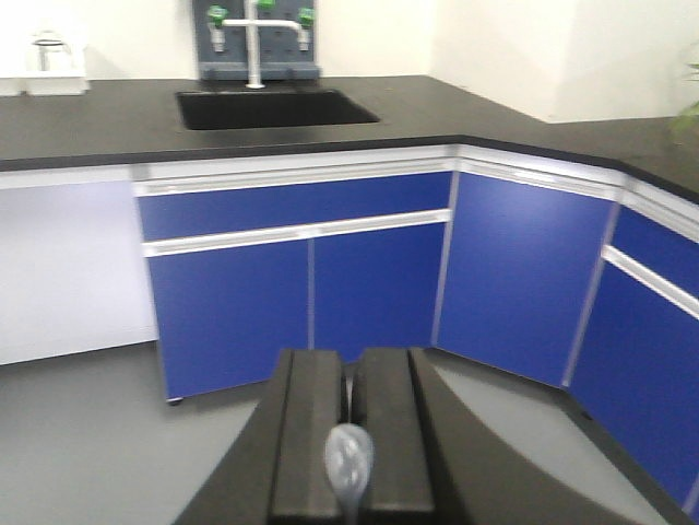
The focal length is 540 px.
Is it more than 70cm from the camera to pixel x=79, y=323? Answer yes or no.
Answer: Yes
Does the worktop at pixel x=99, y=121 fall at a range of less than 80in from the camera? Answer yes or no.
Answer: Yes
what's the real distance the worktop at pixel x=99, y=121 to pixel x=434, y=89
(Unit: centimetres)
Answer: 105.0cm
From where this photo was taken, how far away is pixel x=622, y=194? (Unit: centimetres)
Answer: 124.3cm
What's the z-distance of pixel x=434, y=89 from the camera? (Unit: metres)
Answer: 1.824m
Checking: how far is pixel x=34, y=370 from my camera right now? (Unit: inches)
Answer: 65.2in
